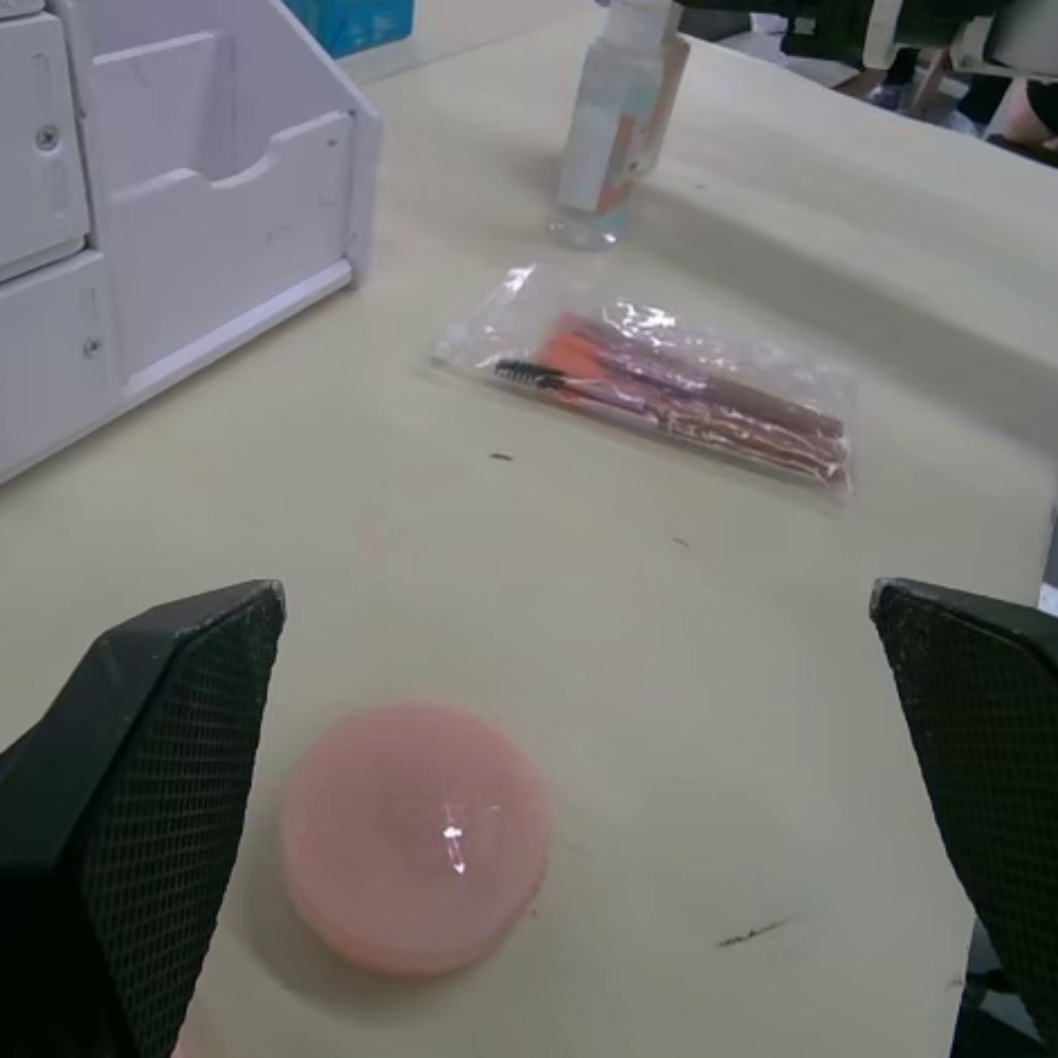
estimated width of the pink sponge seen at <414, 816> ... 5.2 centimeters
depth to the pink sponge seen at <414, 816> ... 18.2 centimeters
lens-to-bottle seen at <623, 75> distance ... 35.0 centimeters
